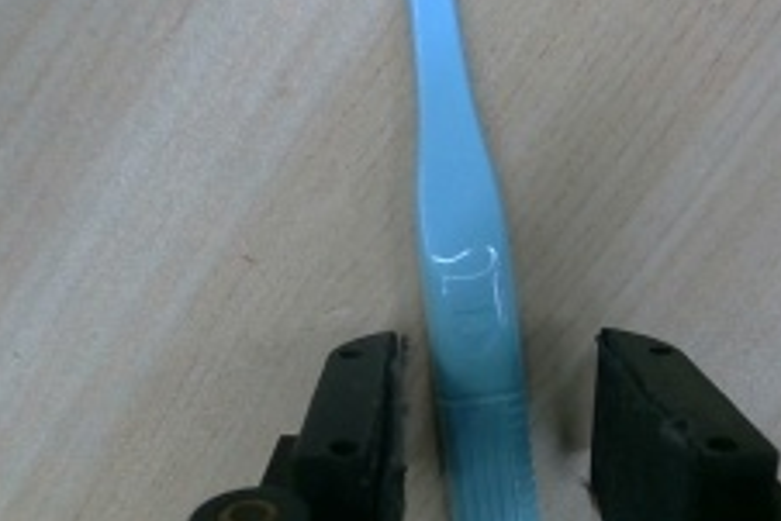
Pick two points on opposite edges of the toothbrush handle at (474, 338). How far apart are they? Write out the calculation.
Physical span ≈ 1.3 cm
Endpoints: (428, 344), (521, 333)
Span in the image = sqrt((521 - 428)^2 + (344 - 333)^2) = 94 px
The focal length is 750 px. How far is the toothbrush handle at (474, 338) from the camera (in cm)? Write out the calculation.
Distance from the camera = focal length * physical span / span in the image = 750 * 1.3 / 94 = 10.4 cm
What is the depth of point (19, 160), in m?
0.103
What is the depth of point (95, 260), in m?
0.106
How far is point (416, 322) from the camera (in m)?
0.109
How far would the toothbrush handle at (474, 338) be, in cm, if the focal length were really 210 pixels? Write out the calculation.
Distance from the camera = focal length * physical span / span in the image = 210 * 1.3 / 94 = 2.9 cm
